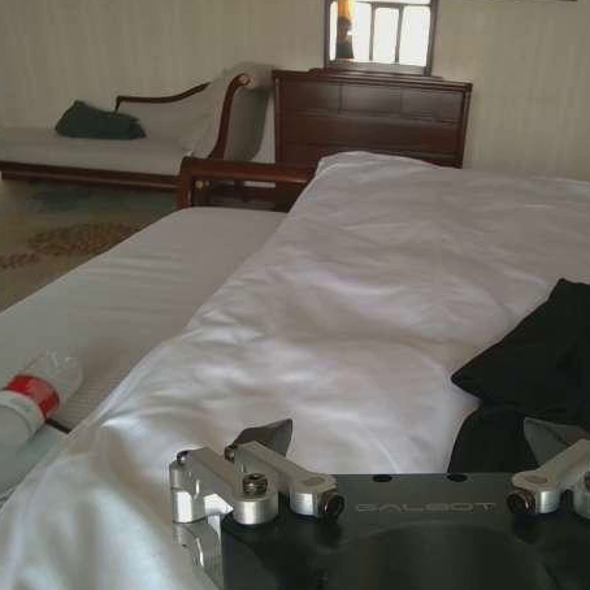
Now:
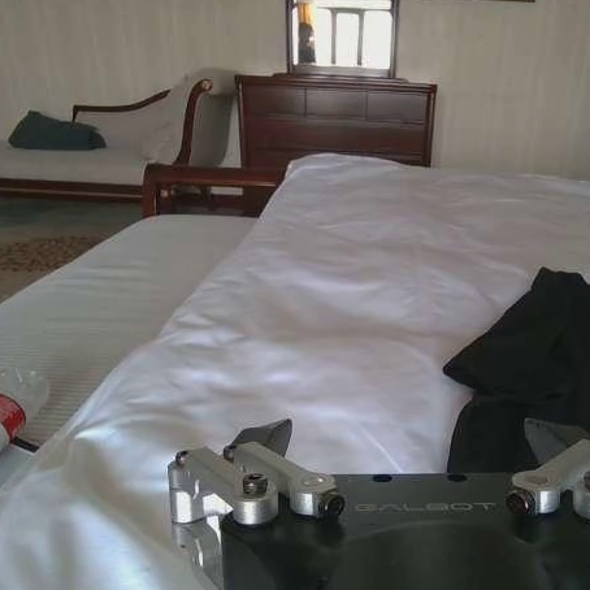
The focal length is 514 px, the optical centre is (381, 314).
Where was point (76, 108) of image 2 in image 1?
[119, 99]
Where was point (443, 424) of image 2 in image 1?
[447, 431]
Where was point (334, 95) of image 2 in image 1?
[369, 92]
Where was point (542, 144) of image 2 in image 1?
[578, 146]
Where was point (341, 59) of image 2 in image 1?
[378, 54]
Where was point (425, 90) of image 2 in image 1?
[460, 88]
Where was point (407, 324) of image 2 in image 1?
[421, 330]
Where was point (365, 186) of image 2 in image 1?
[393, 187]
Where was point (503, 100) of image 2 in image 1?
[539, 100]
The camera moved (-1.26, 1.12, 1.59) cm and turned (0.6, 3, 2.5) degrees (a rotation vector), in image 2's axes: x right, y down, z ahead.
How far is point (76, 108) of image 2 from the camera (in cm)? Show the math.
In image 1: (119, 99)
Lens distortion: small
With the camera's turn undone = (119, 99) rotated by (-0.6, -3, -2.5) degrees = (76, 112)
Disparity in y = 112 - 108 = 4 px, too small to triangulate
Depth ≈ 328.4 cm
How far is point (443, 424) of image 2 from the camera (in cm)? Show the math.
In image 1: (447, 431)
Lens distortion: small
With the camera's turn undone = (447, 431) rotated by (-0.6, -3, -2.5) degrees = (425, 434)
Disparity in x = 425 - 443 = -18 px
Pixels from centre = 425 - 381 = 44 px
Depth = (focal length · move right - pixels from centre · move ahead) / disparity = (514 · (-1.26) - 44 · 1.59) / (-18) = (-647.64 - 69.96) / (-18) = -717.6 / (-18) = 39.9 cm
